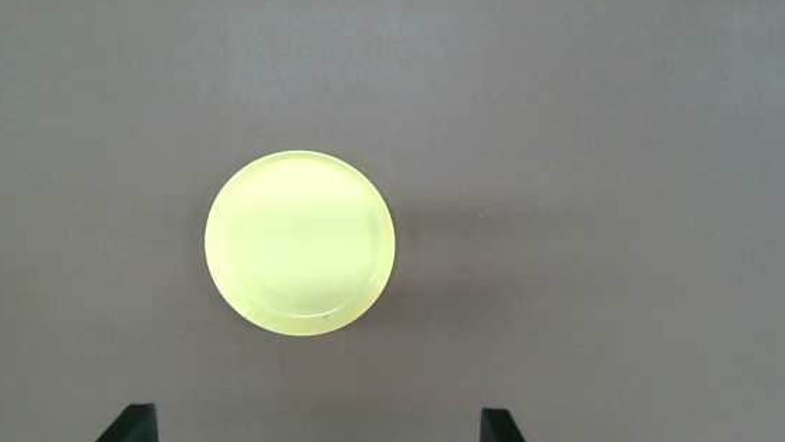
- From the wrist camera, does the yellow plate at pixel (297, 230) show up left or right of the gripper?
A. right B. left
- B.
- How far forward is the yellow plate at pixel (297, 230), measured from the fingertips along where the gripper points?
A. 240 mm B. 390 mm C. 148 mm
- B.
